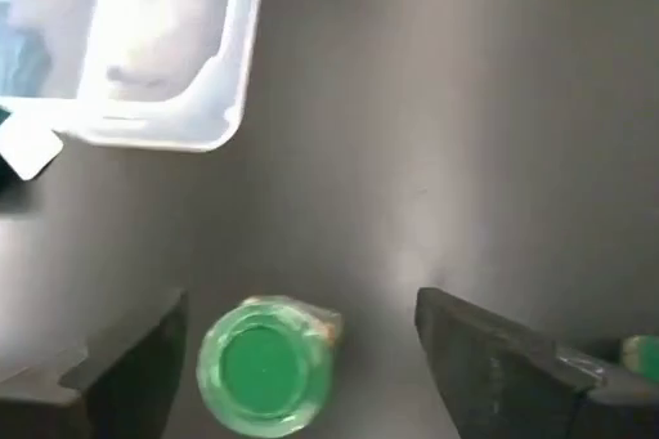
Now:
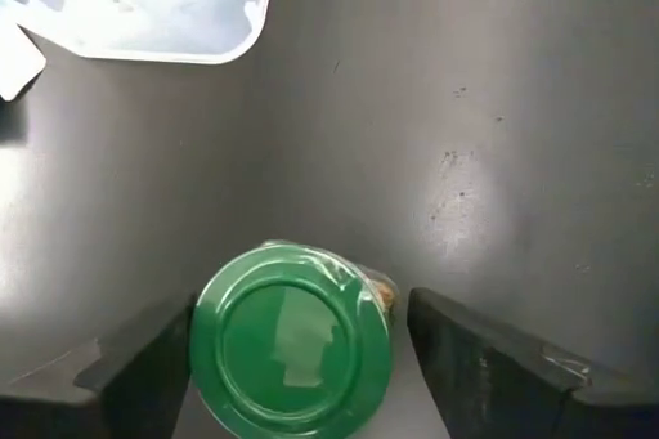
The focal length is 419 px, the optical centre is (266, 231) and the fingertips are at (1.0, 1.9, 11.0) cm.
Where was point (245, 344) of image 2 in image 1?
[241, 368]
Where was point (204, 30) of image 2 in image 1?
[193, 128]
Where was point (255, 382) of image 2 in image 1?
[246, 393]
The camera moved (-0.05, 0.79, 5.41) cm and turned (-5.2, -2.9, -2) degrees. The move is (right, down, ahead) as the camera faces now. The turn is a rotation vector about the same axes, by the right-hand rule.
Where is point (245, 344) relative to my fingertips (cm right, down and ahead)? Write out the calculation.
Match in image 1: (241, 368)
Lens distortion: small
Without the rotation = (241, 368) rotated by (5.2, 2.9, 2) degrees = (259, 326)
Parallax in y = 326 - 344 = -18 px
Pixels from centre = 326 - 231 = 95 px
Depth = (focal length * move down - pixels from centre * move ahead) / parallax = (419 * 0.79 - 95 * 5.41) / (-18) = (331.01 - 513.95) / (-18) = -182.94 / (-18) = 10.2 cm
Right of the camera = (x - centre x) * depth / focal length = (245 - 266) * 10.2 / 419 = -0.5 cm
Down from the camera = (y - centre y) * depth / focal length = (344 - 231) * 10.2 / 419 = 2.8 cm
Offset = (right, down, depth) - fingertips = (-0.5, 2.8, 10.2) - (1.0, 1.9, 11.0) = (-1.5, 0.9, -0.8) cm
Would closing now pinch that exact spot? yes
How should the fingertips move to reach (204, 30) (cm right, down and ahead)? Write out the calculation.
Match in image 1: (193, 128)
Lens distortion: small
Without the rotation = (193, 128) rotated by (5.2, 2.9, 2) degrees = (217, 85)
Parallax in y = 85 - 30 = 55 px
Pixels from centre = 85 - 231 = -146 px
Depth = (focal length * move down - pixels from centre * move ahead) / parallax = (419 * 0.79 - (-146) * 5.41) / 55 = (331.01 - (-789.86)) / 55 = 1120.87 / 55 = 20.4 cm
Right of the camera = (x - centre x) * depth / focal length = (204 - 266) * 20.4 / 419 = -3.0 cm
Down from the camera = (y - centre y) * depth / focal length = (30 - 231) * 20.4 / 419 = -9.8 cm
Offset = (right, down, depth) - fingertips = (-3.0, -9.8, 20.4) - (1.0, 1.9, 11.0) = (-4.0, -11.7, 9.4) cm
Would closing now pinch that exact spot? no
